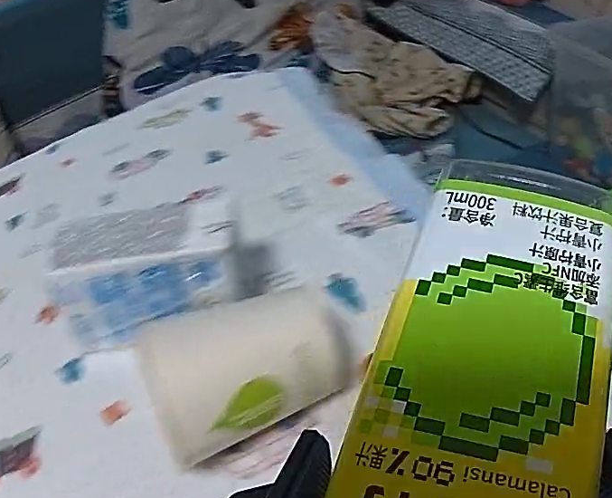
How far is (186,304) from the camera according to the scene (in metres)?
0.287

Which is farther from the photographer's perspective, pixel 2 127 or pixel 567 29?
pixel 2 127

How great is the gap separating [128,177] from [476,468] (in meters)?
0.406

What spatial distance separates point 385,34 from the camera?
125.9 centimetres

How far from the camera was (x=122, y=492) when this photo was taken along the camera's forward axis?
24.1cm

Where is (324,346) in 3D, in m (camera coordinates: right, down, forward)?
(0.008, 0.042, 0.239)

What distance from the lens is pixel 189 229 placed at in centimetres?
27.9

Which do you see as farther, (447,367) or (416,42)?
(416,42)

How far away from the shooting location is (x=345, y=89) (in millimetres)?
1065

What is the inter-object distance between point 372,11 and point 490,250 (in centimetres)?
125.9

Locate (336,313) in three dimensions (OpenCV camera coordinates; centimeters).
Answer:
(1.7, 3.6, 30.9)

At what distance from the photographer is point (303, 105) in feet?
1.640

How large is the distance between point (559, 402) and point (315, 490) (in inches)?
2.04

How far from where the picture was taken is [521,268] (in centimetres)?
12.1

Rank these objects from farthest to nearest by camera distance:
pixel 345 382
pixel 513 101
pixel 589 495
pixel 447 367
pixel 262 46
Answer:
1. pixel 262 46
2. pixel 513 101
3. pixel 345 382
4. pixel 447 367
5. pixel 589 495

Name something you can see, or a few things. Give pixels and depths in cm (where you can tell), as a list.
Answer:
- empty clear plastic bottle (470, 454)
- blue-white carton (136, 272): 27.2 cm

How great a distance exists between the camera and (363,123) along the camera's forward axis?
3.405 feet

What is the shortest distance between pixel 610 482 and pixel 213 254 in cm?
21.1
